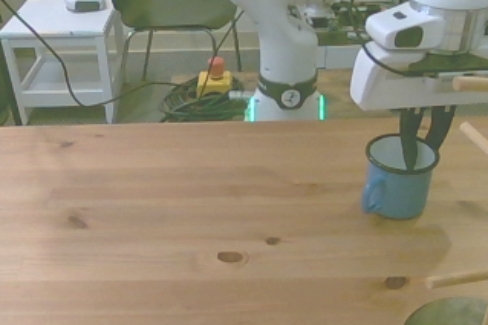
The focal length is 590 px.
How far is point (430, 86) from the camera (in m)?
0.707
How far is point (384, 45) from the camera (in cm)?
66.0
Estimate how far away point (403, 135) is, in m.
0.751
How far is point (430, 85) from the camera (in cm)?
70.6
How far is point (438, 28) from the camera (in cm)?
64.8
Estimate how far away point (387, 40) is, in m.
0.656
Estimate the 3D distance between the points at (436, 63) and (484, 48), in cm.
5.6
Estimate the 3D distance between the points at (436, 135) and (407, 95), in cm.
8.1
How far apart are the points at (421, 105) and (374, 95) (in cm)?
6.9
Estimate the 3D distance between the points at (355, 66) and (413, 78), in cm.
6.8
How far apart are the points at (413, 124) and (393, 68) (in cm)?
8.8
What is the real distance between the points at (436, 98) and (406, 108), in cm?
3.6
